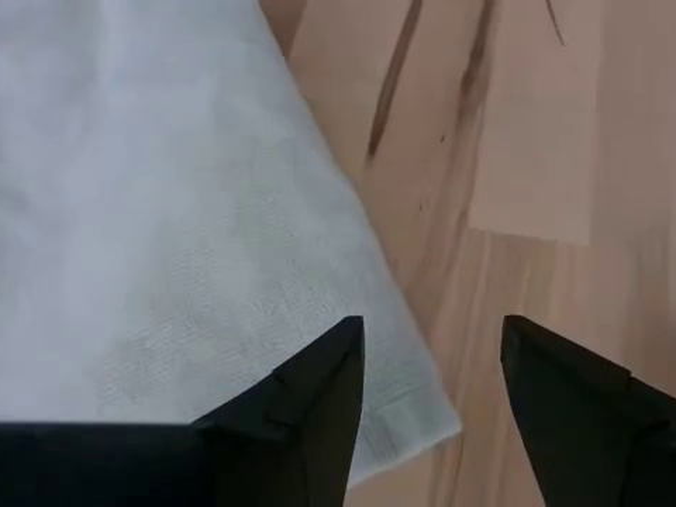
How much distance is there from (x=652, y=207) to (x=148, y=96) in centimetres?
19.6

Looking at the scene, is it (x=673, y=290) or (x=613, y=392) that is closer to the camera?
(x=613, y=392)

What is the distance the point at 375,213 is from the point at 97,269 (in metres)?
0.099

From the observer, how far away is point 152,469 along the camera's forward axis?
0.037 metres

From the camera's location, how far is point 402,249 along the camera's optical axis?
0.170 meters

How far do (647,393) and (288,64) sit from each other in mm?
189

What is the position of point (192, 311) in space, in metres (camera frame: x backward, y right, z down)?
(-0.154, -0.048, 0.019)

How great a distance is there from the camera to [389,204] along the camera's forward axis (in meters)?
0.177

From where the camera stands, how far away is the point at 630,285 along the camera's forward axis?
0.155 meters

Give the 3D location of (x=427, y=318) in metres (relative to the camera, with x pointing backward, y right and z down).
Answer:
(-0.161, 0.032, 0.023)

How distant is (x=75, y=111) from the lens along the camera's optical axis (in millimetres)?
182

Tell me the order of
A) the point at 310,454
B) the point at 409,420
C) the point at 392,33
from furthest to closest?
the point at 392,33
the point at 409,420
the point at 310,454

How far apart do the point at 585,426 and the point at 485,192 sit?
0.399ft

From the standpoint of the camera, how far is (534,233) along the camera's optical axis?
165mm

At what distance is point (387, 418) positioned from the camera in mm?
148

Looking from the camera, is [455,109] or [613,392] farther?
[455,109]

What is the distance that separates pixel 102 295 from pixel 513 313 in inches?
5.56

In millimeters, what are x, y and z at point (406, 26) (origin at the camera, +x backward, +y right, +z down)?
(-203, 31, -102)

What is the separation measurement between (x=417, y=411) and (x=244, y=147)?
4.39 inches

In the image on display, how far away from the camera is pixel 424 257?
168mm

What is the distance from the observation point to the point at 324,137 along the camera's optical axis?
190 mm

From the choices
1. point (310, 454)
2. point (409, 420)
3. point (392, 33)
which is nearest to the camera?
point (310, 454)

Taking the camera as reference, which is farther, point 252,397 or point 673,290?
point 673,290
